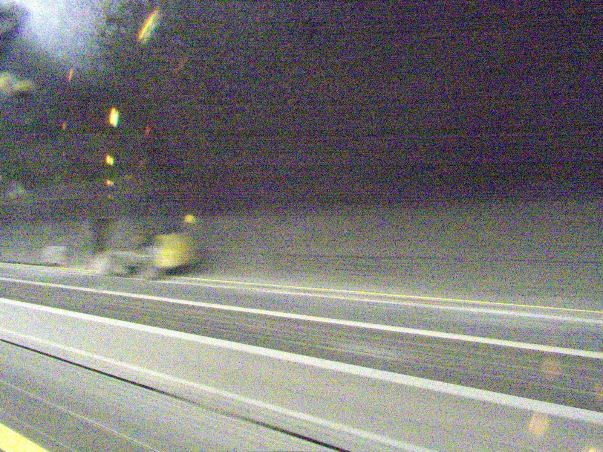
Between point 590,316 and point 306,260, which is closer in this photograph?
point 590,316

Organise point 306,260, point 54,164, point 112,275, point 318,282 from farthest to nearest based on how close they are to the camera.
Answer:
point 54,164 > point 112,275 > point 306,260 > point 318,282

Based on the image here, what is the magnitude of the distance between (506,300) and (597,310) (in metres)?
1.43

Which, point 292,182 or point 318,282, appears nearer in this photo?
point 318,282

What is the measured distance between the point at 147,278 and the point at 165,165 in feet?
13.8

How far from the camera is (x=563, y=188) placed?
8133 millimetres

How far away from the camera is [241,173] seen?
12.1 meters

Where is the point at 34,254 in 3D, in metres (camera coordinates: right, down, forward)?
(-14.37, 1.48, 19.26)

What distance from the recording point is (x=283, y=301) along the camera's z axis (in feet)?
27.2

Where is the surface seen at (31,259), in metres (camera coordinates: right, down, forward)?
(-14.49, 1.71, 19.19)

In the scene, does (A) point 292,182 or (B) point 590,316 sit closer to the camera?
(B) point 590,316

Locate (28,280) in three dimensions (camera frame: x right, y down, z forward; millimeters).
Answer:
(-9105, 1745, 11900)

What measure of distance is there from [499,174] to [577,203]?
1.59 m

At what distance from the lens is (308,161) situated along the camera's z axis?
10.8m

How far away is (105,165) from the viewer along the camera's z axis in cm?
1505

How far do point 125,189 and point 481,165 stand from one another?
1318cm

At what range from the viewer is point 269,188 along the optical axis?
1170 centimetres

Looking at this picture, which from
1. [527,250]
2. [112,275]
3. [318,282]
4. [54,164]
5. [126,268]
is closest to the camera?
[527,250]

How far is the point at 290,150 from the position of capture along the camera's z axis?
10.9 metres

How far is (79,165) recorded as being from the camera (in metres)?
15.9

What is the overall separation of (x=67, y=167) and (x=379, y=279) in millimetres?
14785

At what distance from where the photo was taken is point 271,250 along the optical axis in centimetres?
1168

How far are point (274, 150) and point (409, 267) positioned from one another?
16.6 feet
